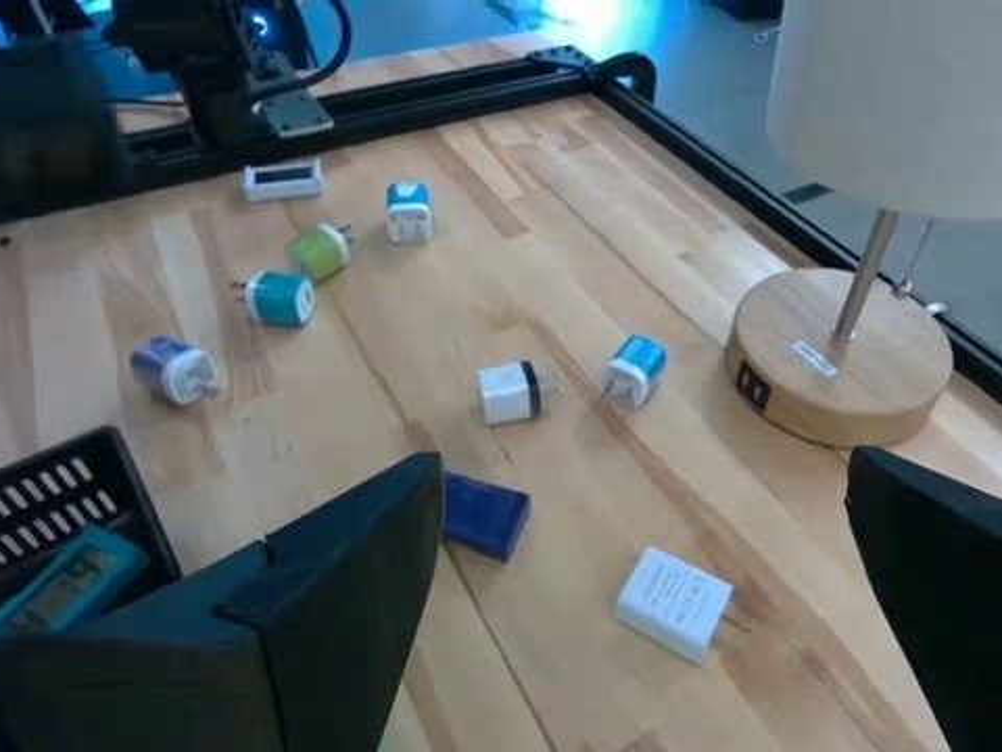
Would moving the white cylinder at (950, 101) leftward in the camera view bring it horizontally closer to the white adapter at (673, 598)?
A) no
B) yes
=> B
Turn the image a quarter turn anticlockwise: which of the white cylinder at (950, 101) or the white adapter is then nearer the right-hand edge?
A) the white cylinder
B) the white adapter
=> B
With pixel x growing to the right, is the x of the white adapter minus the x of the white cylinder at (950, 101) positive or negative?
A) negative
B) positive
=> A
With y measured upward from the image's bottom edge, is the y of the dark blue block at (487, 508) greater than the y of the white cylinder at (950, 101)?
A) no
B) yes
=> A
